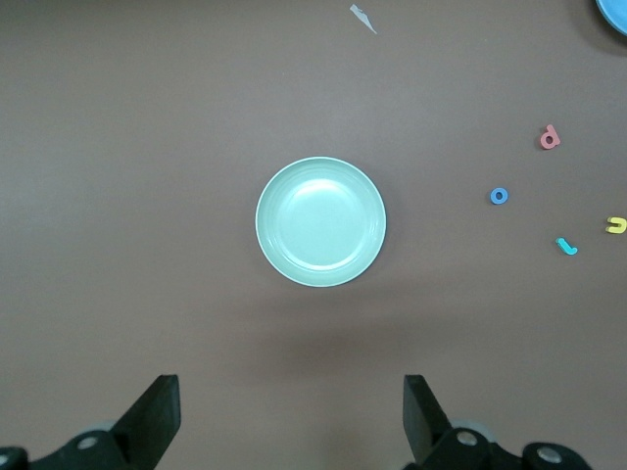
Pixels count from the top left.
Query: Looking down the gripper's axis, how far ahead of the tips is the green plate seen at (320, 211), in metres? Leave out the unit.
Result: 0.433
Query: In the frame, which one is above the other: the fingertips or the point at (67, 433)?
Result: the fingertips
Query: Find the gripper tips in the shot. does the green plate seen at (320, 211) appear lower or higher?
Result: higher
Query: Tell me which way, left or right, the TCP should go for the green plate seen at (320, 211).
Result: right
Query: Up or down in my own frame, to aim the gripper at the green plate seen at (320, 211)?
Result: up
